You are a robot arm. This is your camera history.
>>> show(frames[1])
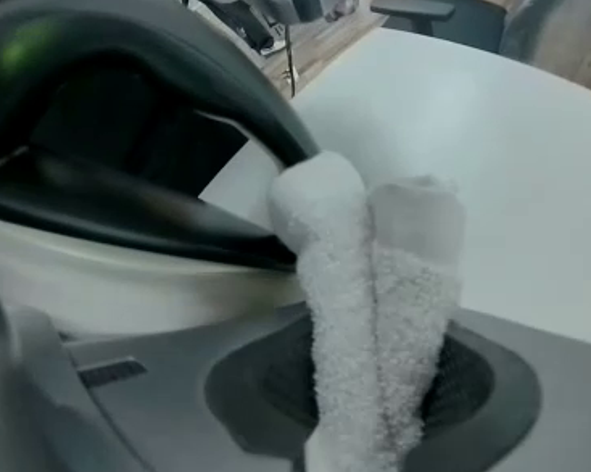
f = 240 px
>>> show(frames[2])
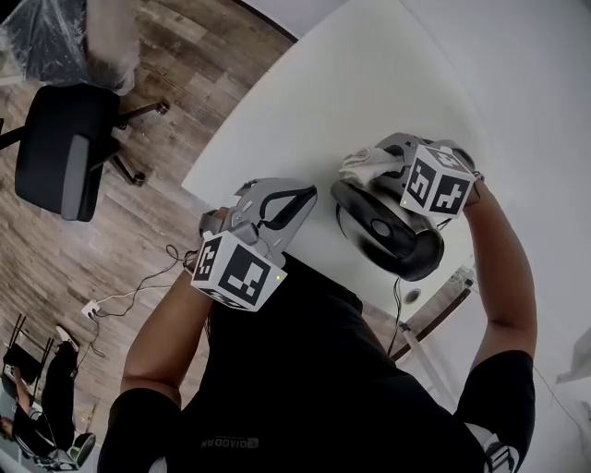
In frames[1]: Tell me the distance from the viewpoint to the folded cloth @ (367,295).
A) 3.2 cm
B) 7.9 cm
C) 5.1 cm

B

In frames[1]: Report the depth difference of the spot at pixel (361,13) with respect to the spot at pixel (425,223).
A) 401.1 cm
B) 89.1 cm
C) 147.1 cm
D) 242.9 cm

C

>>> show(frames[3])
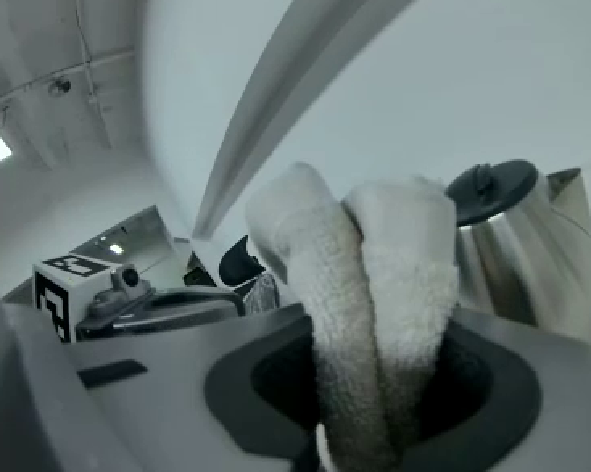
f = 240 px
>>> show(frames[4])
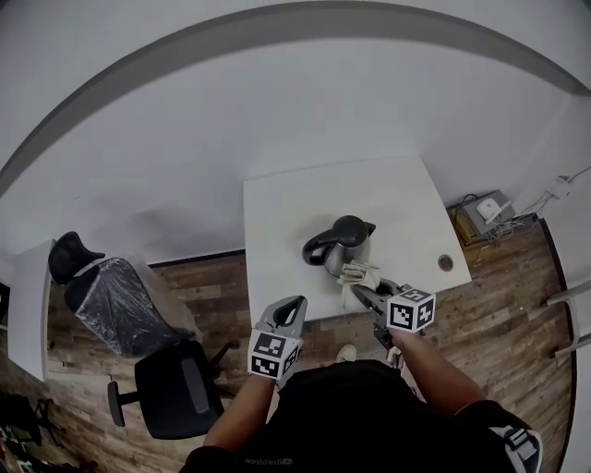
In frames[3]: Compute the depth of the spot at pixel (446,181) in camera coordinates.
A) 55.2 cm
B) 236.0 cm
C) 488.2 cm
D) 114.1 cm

A

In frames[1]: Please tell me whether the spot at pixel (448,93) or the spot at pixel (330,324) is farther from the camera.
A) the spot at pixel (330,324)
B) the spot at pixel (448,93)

B

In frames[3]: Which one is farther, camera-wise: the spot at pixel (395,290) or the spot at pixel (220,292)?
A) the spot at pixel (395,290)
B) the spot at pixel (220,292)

B

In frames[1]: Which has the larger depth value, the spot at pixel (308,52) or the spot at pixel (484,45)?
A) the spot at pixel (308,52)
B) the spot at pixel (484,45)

A

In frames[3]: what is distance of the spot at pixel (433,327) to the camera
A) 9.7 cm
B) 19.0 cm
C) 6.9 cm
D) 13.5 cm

C

